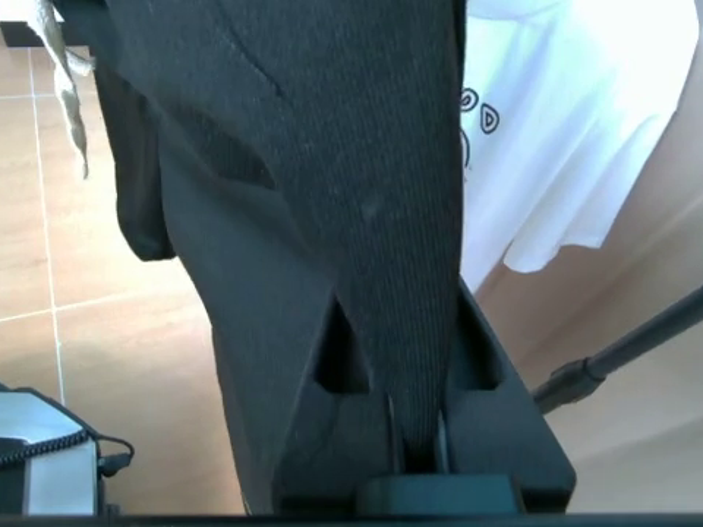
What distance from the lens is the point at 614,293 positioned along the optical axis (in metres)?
0.712

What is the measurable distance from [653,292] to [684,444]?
8.01 inches

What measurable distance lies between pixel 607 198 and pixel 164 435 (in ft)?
3.461

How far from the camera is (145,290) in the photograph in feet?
4.298

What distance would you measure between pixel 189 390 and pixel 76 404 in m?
0.253

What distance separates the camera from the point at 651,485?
0.664 metres

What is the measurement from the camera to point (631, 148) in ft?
1.799

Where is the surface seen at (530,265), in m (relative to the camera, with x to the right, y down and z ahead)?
(0.257, 0.003, 0.673)

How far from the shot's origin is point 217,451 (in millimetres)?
1128

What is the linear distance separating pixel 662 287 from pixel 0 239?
4.991 feet

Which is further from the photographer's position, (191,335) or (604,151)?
(191,335)

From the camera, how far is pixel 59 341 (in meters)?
1.172

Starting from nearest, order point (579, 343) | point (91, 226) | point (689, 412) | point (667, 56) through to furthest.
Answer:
point (667, 56), point (689, 412), point (579, 343), point (91, 226)

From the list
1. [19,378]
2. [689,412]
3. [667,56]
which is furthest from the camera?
[19,378]

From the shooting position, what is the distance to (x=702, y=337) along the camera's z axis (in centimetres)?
56.7

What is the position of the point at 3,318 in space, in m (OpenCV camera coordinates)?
(-0.864, 0.137, 1.164)

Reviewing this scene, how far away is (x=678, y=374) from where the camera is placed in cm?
60.4

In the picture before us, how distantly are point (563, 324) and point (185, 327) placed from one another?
94.5 cm

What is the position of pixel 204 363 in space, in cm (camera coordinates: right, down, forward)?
(-38.5, 26.3, 123.8)

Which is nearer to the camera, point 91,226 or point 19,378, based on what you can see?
point 19,378

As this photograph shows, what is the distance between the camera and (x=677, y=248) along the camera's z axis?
0.605m

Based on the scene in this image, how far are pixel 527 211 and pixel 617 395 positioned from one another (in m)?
0.312

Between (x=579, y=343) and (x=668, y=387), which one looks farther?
(x=579, y=343)
